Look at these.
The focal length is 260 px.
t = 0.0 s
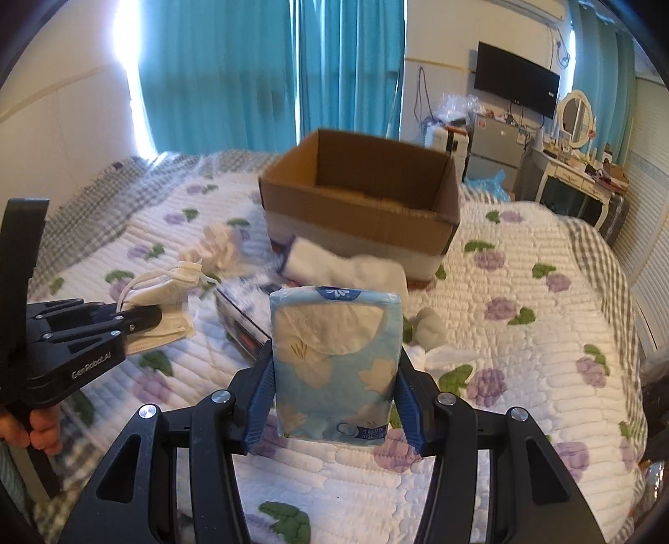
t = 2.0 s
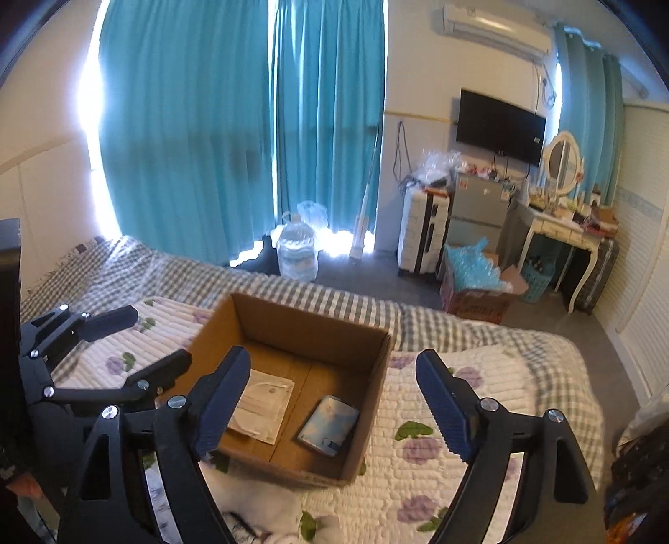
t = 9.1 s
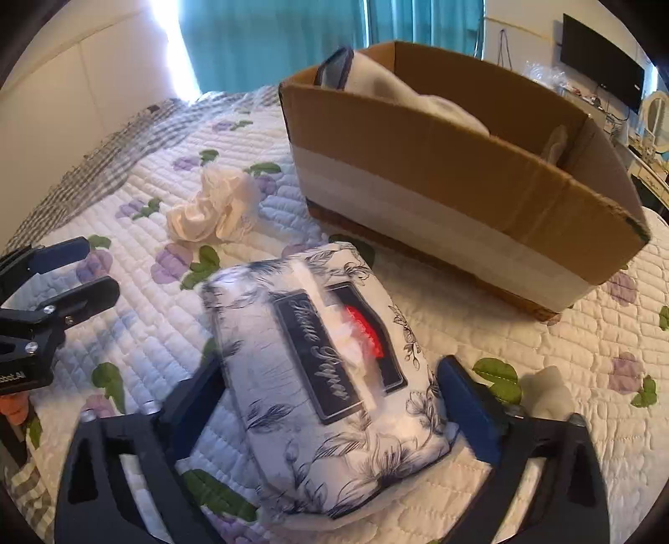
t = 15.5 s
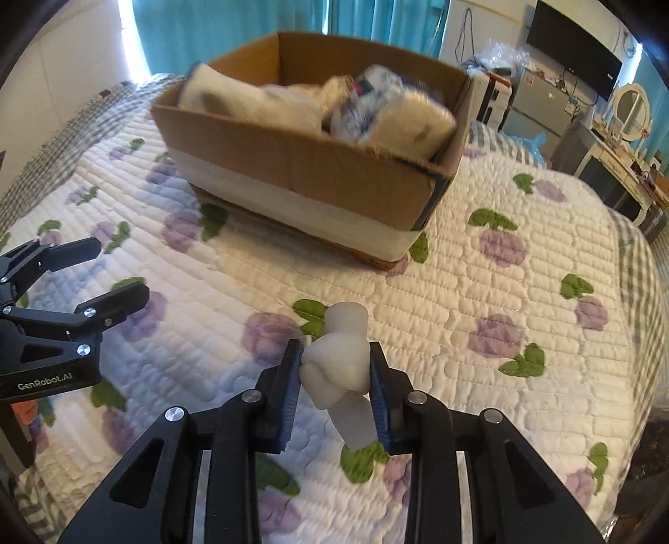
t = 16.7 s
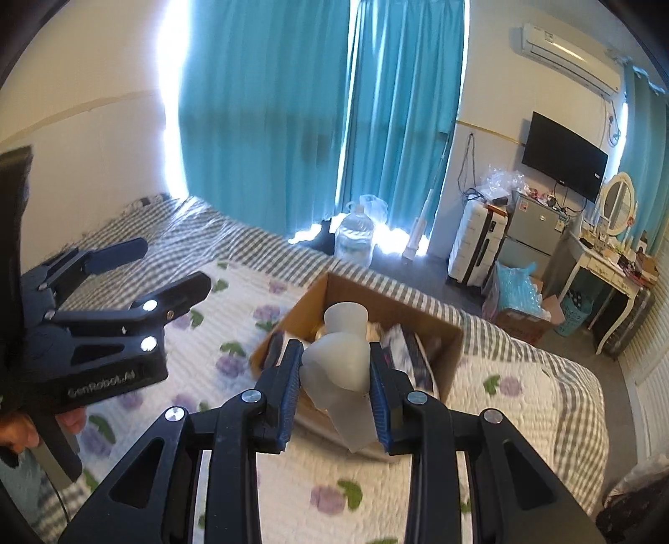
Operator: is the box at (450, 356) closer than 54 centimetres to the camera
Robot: Yes.
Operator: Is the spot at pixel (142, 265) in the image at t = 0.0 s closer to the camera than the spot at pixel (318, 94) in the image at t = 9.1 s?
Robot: No.
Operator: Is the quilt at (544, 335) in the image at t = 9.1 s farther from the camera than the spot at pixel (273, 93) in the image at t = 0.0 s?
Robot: No.
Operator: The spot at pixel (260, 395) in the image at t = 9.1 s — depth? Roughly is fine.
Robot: 7 centimetres.
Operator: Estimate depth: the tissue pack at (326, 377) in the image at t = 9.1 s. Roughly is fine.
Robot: 8 centimetres.
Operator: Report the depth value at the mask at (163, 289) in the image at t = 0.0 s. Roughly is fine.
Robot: 16 centimetres.
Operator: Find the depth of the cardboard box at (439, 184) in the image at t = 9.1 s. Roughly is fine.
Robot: 11 centimetres.
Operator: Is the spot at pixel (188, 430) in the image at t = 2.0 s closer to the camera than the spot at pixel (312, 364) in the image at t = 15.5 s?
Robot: Yes.
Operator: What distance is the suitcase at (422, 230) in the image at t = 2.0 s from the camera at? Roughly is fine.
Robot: 159 centimetres.
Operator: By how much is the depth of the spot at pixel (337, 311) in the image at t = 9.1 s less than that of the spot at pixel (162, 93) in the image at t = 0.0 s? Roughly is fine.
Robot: 65 centimetres.
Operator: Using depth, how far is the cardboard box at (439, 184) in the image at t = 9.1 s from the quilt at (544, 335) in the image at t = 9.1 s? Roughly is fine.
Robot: 13 centimetres.
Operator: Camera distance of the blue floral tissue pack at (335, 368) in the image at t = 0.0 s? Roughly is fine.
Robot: 9 centimetres.
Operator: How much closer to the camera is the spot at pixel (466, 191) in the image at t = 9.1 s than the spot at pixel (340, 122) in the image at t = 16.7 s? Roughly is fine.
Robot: 173 centimetres.
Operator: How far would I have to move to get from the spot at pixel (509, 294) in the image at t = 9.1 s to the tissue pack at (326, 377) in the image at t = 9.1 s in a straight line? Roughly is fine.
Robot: 14 centimetres.
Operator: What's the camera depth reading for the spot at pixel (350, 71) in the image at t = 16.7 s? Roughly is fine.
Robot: 159 centimetres.
